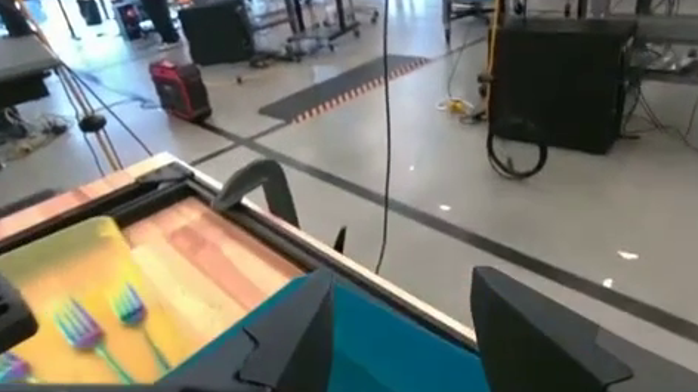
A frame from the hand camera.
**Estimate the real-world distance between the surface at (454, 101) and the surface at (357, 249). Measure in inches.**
Approximately 58.5 inches

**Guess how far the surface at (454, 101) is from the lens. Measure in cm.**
Approximately 294.4 centimeters

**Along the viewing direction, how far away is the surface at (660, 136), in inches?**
Approximately 86.7 inches

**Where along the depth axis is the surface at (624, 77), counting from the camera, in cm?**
Approximately 205.0 centimeters

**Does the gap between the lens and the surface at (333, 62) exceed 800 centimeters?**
No

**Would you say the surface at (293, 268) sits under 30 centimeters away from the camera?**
No

